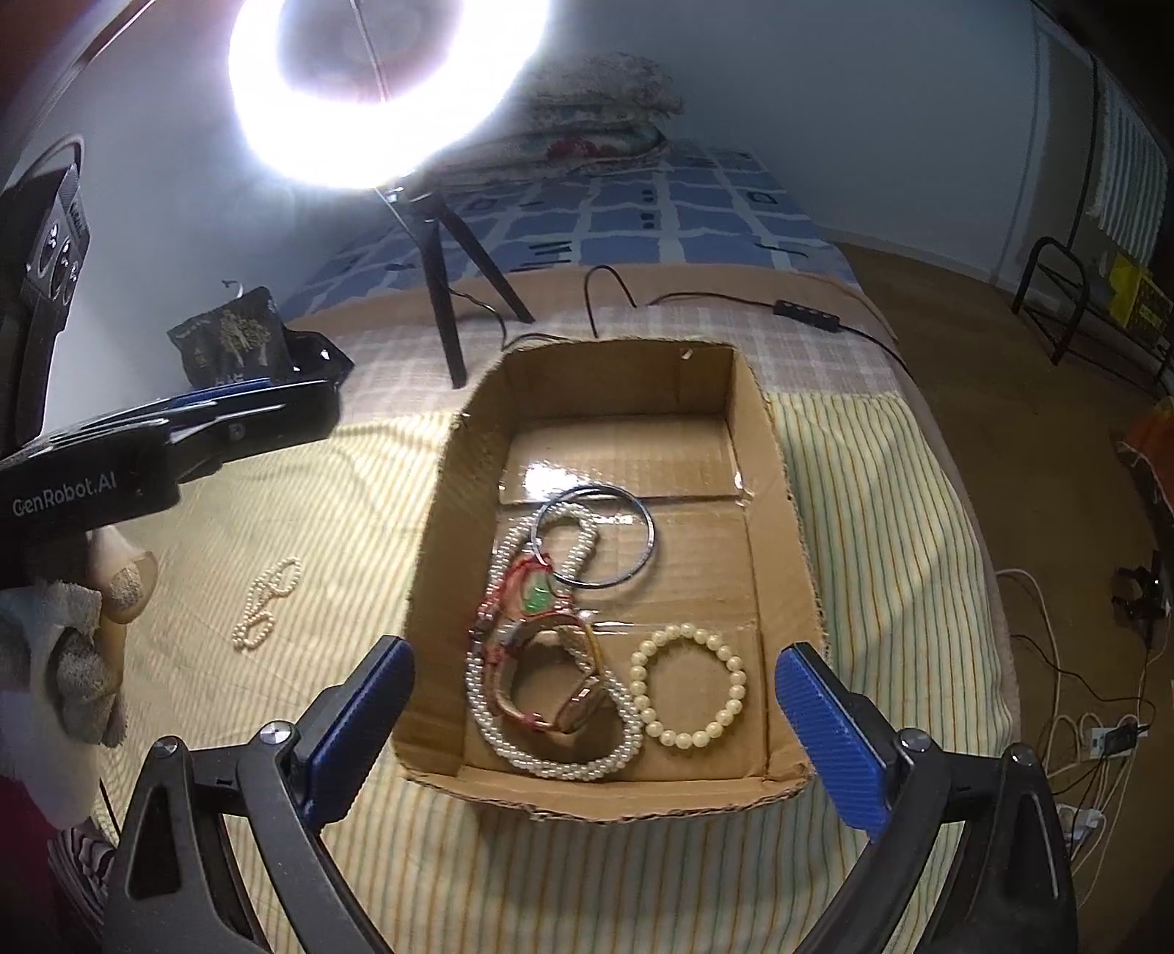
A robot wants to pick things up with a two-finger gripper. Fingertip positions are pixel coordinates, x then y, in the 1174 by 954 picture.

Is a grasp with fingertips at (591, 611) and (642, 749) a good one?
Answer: No

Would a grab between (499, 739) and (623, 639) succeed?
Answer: Yes

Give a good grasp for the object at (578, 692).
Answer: [[488, 724], [616, 633]]

